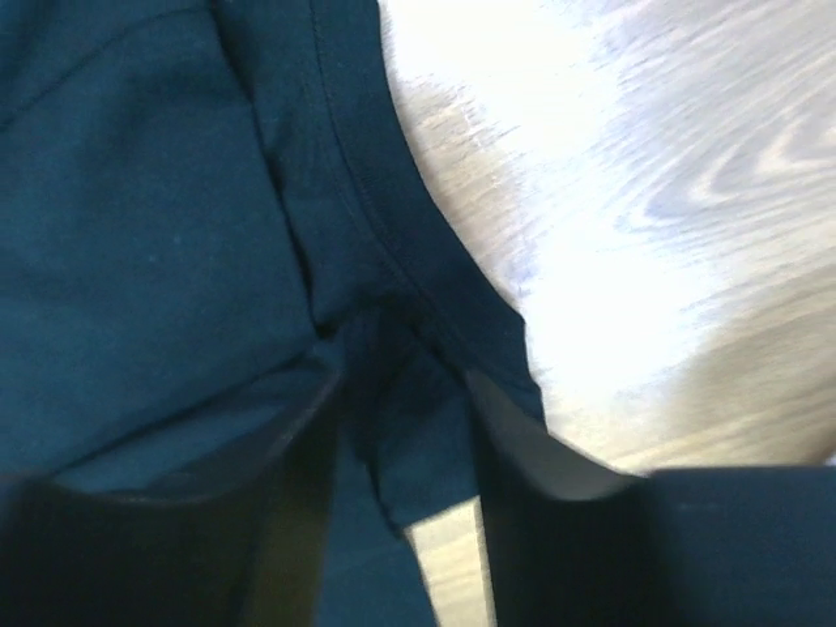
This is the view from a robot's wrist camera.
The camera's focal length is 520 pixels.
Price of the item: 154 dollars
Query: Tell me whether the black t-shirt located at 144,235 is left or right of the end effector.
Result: left
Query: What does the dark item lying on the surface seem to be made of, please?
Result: It seems to be made of soft woven or knitted fabric.
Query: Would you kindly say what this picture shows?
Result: It shows a dark, folded garment on a pale wood-grain surface, with the gripper's dark fingers in the foreground.
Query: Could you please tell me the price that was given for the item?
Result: 154 dollars
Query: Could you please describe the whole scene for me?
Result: A dark blue-green piece of clothing, with folds and a stitched edge, lies on a light surface with a wood-grain pattern. Two dark, blurry gripper fingers reach in from the bottom of the view. Bright light washes out part of the surface on the right.
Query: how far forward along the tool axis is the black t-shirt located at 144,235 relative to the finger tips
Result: about 0.058 metres
